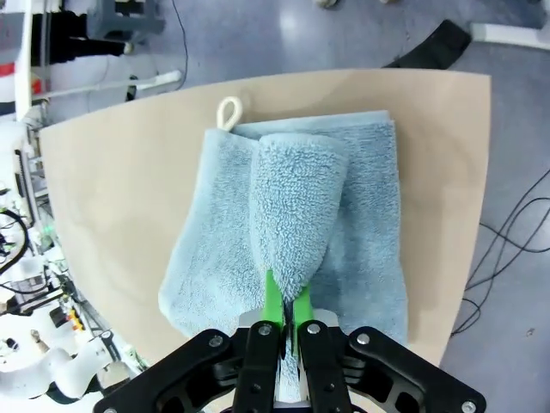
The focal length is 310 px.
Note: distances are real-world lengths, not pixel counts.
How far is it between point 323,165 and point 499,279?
3.661ft

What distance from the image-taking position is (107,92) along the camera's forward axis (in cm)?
224.6

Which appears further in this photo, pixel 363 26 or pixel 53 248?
pixel 53 248

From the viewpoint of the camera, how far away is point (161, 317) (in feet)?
1.668

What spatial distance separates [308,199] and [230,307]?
0.346ft

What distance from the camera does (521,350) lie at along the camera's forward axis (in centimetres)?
87.9

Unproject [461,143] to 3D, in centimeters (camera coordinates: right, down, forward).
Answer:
(11.5, -4.3, 16.7)

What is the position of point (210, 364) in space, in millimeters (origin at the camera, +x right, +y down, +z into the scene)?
(-21, 49, 93)

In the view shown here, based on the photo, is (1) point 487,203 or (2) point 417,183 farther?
(1) point 487,203

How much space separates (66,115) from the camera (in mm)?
3194

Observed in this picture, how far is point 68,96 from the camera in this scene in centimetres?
300.3

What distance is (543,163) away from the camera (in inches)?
28.41

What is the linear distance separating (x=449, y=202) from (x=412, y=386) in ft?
0.460

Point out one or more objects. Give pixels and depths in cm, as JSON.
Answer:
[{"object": "towels", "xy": [361, 215], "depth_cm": 19.2}]

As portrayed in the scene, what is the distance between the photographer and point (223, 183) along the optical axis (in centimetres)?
22.5

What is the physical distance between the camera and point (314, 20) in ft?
3.414

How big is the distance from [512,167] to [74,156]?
4.058 feet

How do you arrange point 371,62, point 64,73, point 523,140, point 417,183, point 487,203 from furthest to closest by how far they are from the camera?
point 64,73 > point 371,62 > point 487,203 > point 523,140 > point 417,183
